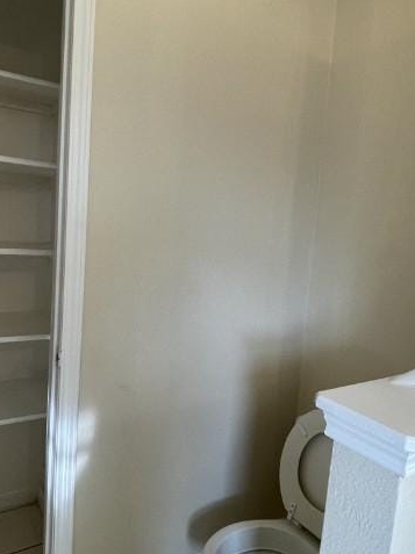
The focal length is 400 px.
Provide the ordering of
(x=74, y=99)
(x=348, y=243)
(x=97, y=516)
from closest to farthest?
(x=74, y=99) → (x=97, y=516) → (x=348, y=243)

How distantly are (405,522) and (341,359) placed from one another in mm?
1147

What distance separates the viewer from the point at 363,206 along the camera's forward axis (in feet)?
5.20

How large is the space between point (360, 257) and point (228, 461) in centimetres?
98

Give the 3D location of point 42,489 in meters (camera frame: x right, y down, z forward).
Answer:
(-0.82, 1.05, 1.95)

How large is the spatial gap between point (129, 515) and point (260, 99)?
162 cm

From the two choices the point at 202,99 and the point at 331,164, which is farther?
the point at 331,164

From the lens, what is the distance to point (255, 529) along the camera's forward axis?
144 centimetres

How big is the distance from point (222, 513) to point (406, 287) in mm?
1175

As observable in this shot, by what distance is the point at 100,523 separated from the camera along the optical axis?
4.57ft

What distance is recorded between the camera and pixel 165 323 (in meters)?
1.43

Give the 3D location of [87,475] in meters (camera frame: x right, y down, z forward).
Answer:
(-0.40, 0.67, 1.34)

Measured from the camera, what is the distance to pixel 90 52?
3.81 feet

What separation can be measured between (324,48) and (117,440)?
68.4 inches

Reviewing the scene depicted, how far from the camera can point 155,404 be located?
1.45 metres

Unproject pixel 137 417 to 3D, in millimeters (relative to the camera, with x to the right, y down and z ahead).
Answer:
(-249, 496, 1415)

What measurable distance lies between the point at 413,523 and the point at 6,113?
6.22 ft

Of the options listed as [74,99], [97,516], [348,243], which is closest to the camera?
[74,99]

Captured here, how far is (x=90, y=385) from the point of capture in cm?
130

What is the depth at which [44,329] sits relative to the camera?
71.1 inches

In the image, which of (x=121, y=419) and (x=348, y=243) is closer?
(x=121, y=419)

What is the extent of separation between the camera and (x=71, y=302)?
1.22 m

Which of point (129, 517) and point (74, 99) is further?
point (129, 517)
